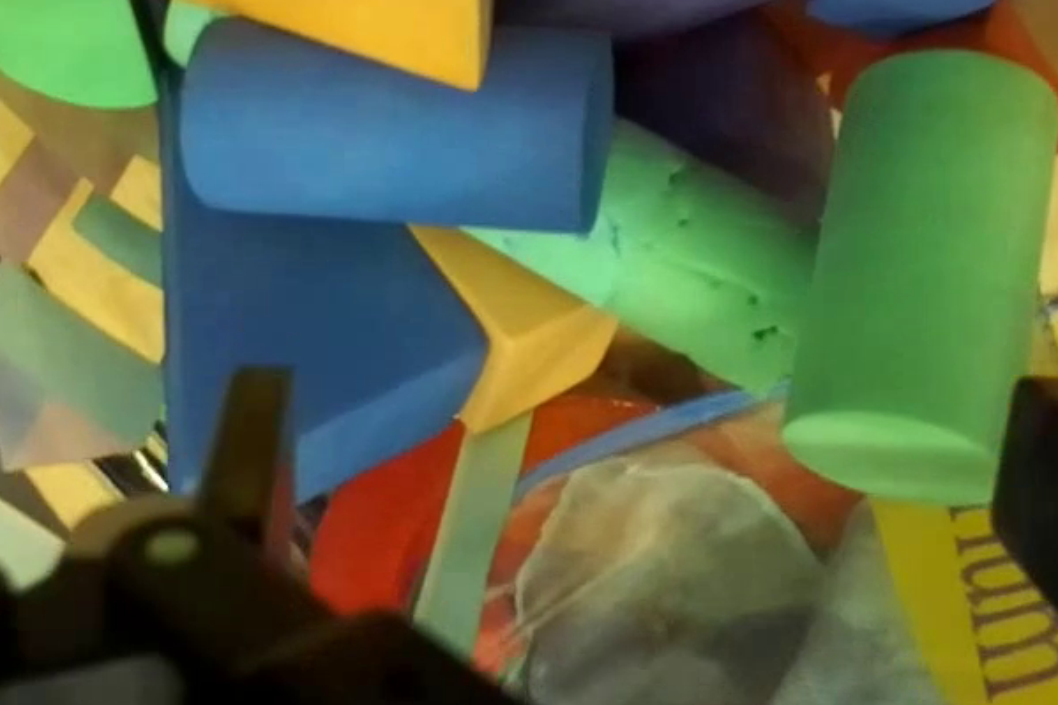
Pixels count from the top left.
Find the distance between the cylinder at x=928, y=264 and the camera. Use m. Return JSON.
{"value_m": 0.217}
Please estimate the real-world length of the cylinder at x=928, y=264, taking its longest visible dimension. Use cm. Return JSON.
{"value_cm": 8.1}
